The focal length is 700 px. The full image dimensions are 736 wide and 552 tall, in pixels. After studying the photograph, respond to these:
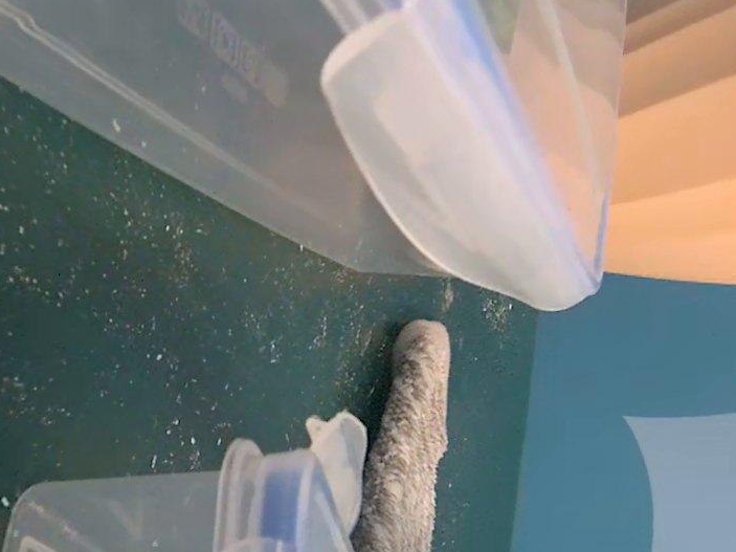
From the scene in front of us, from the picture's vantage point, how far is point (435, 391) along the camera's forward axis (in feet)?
1.069

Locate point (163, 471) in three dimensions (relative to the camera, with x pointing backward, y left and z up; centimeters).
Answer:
(-16.8, 5.2, -4.6)

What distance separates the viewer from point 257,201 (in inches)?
8.09

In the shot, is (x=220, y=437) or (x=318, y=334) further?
(x=318, y=334)

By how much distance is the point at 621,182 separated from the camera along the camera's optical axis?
1.332 ft

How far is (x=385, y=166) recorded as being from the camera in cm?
11.1

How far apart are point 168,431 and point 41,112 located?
7.9cm

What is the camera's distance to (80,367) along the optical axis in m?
0.139

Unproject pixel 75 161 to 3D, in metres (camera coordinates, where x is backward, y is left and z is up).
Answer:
(-0.137, 0.061, 0.022)

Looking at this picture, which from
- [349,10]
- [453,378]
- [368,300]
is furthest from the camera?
[453,378]

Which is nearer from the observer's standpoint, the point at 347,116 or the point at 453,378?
the point at 347,116

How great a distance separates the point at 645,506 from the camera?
25.93 inches

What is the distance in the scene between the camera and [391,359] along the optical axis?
0.314 metres

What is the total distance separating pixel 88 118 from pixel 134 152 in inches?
0.64

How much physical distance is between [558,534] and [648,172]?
1.225ft

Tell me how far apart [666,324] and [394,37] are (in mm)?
667

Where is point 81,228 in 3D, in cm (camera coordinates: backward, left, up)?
(-13.9, 6.0, 0.9)

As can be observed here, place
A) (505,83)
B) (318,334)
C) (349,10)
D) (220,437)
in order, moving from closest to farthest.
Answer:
(349,10), (505,83), (220,437), (318,334)

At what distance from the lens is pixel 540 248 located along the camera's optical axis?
15.8cm

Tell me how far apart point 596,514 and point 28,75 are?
638 mm

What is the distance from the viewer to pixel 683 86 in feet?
1.243

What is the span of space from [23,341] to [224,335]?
0.073 m
